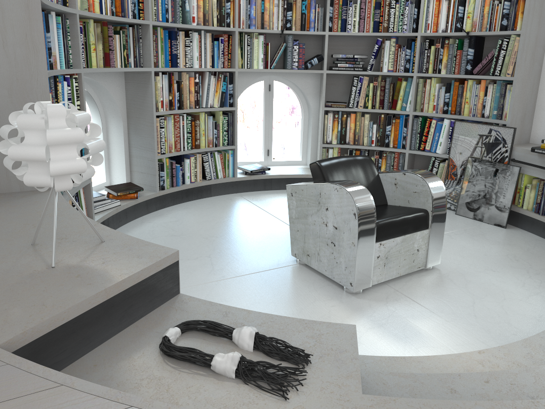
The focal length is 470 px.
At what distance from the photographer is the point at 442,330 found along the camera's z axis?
252cm

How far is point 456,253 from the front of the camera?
355 cm

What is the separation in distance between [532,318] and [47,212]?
261cm

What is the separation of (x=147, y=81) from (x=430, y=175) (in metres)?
2.48

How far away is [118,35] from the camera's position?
3.74 metres

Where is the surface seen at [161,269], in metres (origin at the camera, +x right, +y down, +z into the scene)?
(-0.39, 0.28, 1.65)

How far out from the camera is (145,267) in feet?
5.15

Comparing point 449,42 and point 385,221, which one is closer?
point 385,221

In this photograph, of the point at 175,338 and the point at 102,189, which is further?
the point at 102,189

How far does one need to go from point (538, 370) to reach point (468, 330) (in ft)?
2.93

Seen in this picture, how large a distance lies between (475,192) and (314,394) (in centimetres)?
359

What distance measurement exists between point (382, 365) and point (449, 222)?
8.54 ft

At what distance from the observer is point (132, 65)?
395 centimetres

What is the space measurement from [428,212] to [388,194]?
1.17 feet

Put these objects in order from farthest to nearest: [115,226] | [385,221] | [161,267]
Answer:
[115,226] > [385,221] > [161,267]

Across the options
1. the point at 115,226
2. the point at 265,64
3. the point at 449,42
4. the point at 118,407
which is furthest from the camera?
the point at 265,64

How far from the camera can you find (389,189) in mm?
3387

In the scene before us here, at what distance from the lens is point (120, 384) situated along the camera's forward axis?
1268 millimetres

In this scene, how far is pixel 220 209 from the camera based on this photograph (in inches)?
175

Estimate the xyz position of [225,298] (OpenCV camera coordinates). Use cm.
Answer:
(-28, 64, 280)

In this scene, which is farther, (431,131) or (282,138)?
(282,138)

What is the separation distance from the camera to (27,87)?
2.30 m

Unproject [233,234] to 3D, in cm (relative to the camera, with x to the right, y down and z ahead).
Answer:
(-31, 36, 384)
